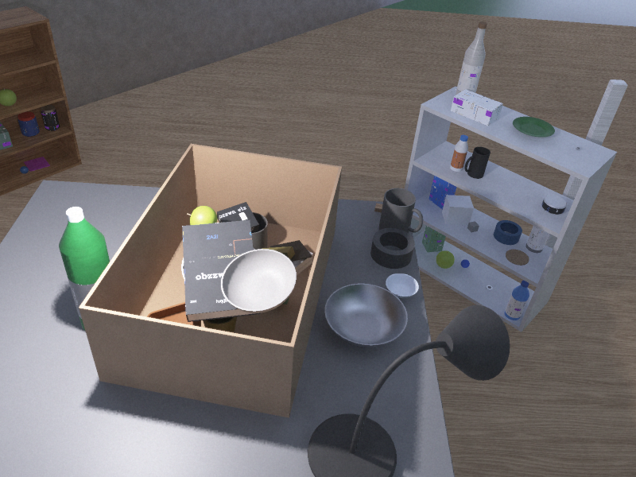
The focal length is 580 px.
Question: Would you say the surface at <397, 248> sits under 0.73 meters away from the camera? Yes or no?
Answer: no

Question: hey which is further back, the mug @ <399, 213> or the surface at <488, 184>
Use a full sentence.
Answer: Out of the mug @ <399, 213> and the surface at <488, 184>, the one further from the camera is the surface at <488, 184>.

Question: Check whether the surface at <63, 183> lies at a greater depth than the bowl @ <401, 285>. Yes or no?
Answer: yes

Question: depth from camera for the surface at <331, 188>
(Unit: metres) Use a full sentence.
Answer: By my estimate, the surface at <331, 188> is 1.52 meters from the camera.

Question: Less than 2.3 meters between the lens and the surface at <157, 257>? Yes or no?
Answer: yes

Question: How much distance separates the camera from the surface at <222, 188>, in metres? Use a full sentence.
Answer: From the viewpoint of this photo, the surface at <222, 188> is 1.58 meters away.

